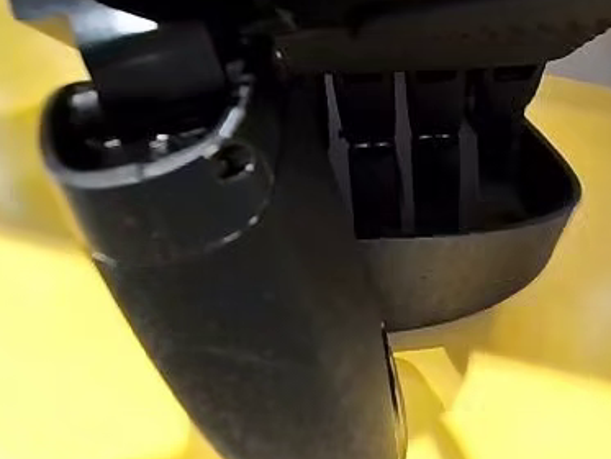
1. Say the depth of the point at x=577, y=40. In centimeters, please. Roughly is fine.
6cm, roughly.
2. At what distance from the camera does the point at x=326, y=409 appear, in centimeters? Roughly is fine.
Maybe 7cm.
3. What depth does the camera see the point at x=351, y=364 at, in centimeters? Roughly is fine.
About 7cm.
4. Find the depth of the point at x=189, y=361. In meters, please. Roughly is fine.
The depth is 0.06m.
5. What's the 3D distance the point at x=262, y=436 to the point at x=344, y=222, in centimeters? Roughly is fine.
Straight line: 3cm.
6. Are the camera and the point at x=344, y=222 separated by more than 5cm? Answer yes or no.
Yes
